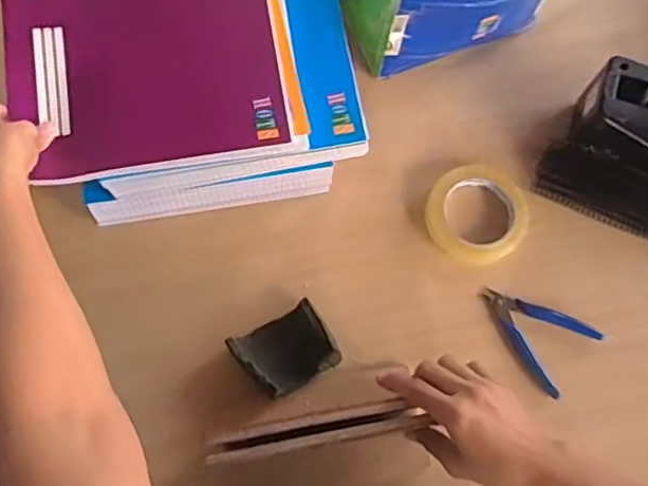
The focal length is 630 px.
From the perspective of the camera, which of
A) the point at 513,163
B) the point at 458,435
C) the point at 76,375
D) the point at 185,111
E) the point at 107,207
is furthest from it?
the point at 513,163

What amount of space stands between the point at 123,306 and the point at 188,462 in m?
0.167

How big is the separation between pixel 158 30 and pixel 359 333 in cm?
36.8

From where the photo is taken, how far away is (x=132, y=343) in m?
0.635

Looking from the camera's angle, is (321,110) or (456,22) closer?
(321,110)

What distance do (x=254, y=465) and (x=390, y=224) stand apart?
0.954 feet

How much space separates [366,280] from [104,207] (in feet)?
0.939

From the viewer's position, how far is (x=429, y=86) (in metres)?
0.758

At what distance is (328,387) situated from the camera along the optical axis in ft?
2.023

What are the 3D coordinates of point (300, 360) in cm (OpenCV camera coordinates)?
(-2.3, 11.6, 62.0)

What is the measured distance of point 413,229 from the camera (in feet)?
2.295

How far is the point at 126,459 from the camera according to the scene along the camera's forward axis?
33.4cm

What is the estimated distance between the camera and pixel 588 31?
2.601 ft

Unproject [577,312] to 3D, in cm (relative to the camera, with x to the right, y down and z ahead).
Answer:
(27.0, 7.4, 67.4)

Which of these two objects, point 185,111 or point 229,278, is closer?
point 185,111

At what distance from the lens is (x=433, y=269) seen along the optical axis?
0.678 metres

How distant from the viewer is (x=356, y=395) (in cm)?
61.6

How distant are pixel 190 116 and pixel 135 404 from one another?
283 millimetres

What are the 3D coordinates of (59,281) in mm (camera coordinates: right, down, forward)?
(-174, 25, 415)

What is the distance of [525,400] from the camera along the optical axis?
0.649 metres

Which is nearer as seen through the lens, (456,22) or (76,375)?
(76,375)

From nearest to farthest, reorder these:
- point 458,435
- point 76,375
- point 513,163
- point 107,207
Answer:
1. point 76,375
2. point 458,435
3. point 107,207
4. point 513,163

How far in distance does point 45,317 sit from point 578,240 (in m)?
0.543
